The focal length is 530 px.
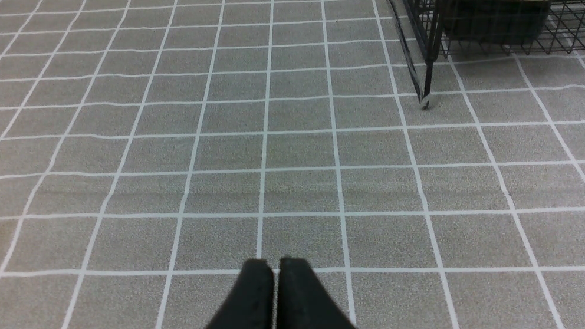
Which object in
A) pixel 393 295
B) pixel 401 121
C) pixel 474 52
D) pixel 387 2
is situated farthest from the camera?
pixel 387 2

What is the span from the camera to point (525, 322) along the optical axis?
26.0cm

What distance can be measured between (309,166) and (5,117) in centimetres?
23.6

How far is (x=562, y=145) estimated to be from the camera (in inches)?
13.79

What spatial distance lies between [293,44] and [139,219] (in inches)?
8.60

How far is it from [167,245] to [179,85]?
0.164 metres

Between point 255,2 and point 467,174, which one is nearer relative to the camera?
point 467,174

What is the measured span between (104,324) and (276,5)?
352 mm

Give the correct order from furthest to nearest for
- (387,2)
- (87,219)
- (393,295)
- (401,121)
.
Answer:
(387,2) > (401,121) > (87,219) > (393,295)

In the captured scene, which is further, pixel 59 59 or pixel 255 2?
pixel 255 2

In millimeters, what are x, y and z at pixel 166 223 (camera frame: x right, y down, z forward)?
(-74, 35, 310)

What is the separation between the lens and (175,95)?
1.336 feet

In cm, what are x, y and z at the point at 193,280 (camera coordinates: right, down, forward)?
(-5.3, 6.2, 28.0)

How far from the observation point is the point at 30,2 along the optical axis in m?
0.539

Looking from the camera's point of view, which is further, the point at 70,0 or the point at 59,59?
the point at 70,0

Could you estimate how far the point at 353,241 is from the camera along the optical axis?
0.974ft

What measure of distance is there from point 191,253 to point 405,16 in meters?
0.305

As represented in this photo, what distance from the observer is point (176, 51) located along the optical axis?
0.457 metres

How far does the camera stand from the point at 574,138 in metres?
0.354

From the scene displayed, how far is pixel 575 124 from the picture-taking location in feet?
1.196

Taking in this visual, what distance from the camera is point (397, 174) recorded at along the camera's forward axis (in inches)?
13.21

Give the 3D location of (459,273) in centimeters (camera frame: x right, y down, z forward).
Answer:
(8.6, 5.6, 28.0)

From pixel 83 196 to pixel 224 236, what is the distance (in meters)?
0.098
